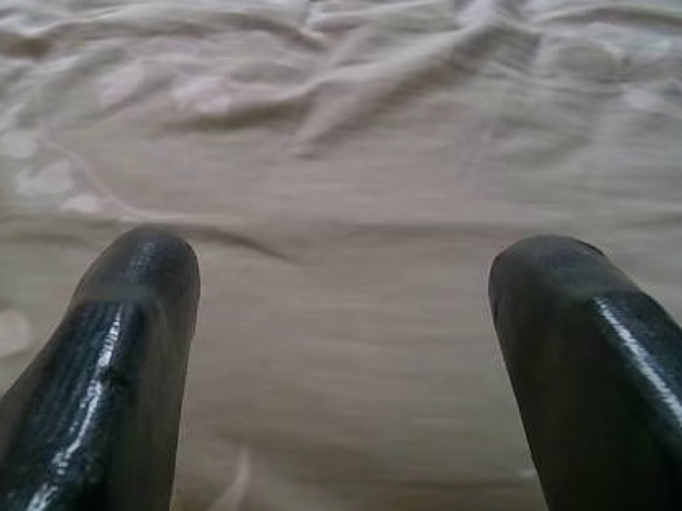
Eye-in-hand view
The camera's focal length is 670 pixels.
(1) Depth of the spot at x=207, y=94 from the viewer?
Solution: About 13.0 inches
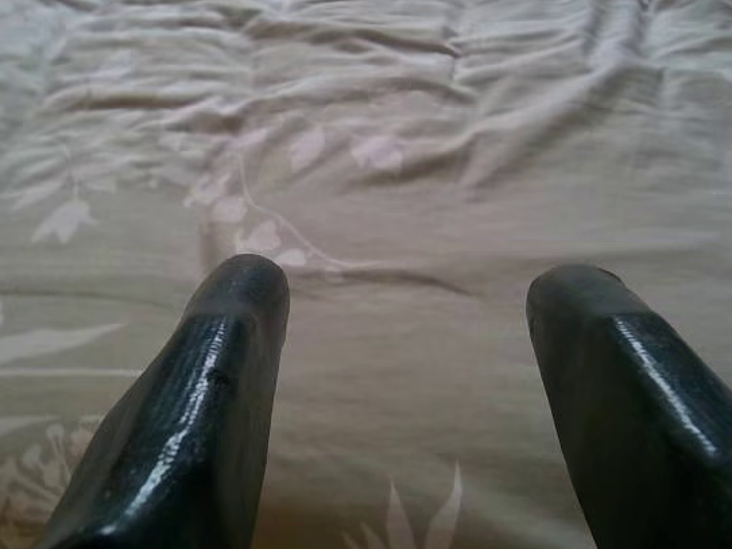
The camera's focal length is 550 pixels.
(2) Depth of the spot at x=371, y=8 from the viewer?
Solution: About 16.3 inches
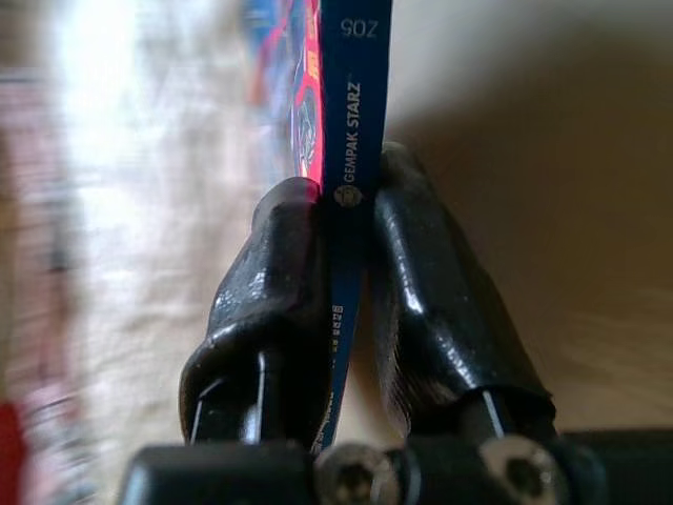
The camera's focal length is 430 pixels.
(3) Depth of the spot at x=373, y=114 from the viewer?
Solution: About 2.6 inches
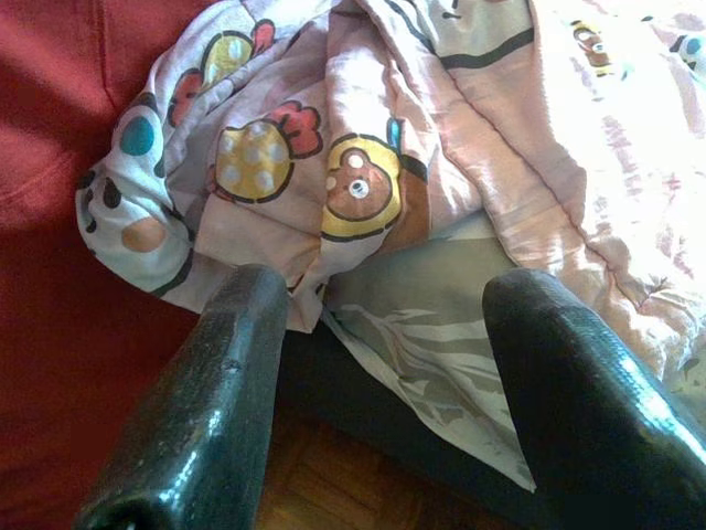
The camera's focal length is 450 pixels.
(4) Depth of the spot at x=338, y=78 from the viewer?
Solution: About 13.0 inches
